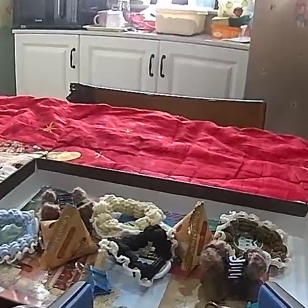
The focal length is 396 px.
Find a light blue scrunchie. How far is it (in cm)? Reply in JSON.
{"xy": [5, 238], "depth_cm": 34.1}
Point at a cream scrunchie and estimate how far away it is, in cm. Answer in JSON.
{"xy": [127, 212], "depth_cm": 39.0}
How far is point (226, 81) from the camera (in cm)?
178.0
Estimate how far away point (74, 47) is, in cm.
192.3
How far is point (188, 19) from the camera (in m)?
1.808
